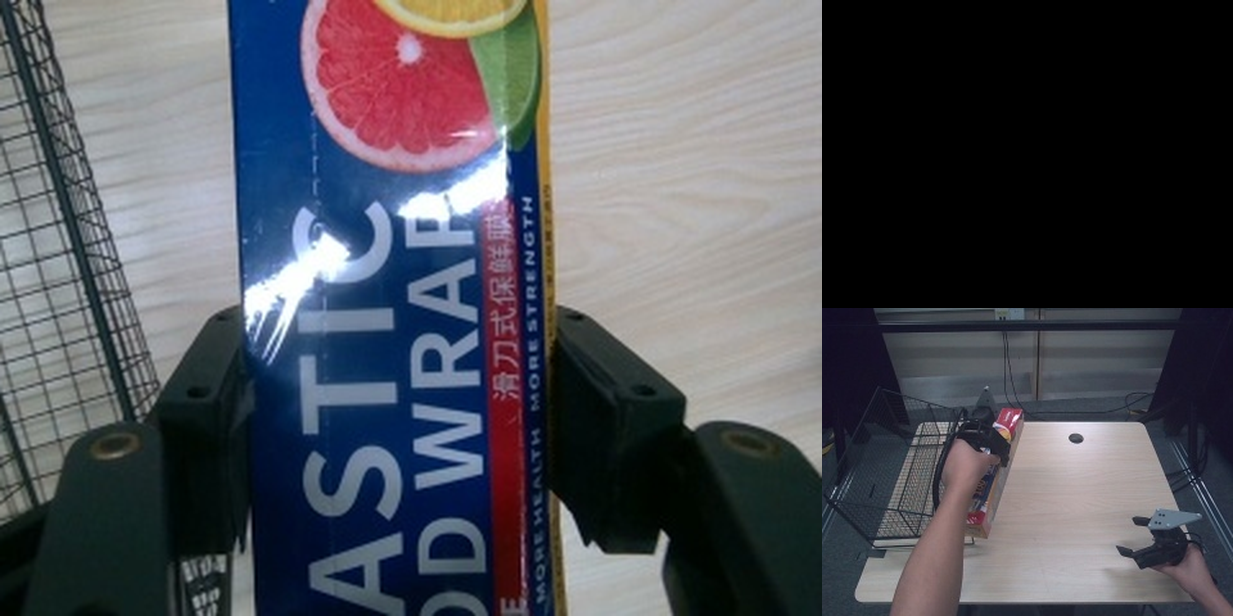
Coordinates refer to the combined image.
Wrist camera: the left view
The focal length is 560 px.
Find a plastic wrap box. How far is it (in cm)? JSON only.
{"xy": [391, 337], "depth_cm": 8.4}
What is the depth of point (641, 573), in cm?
32.9
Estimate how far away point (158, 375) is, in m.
0.281
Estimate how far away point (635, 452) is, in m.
0.073
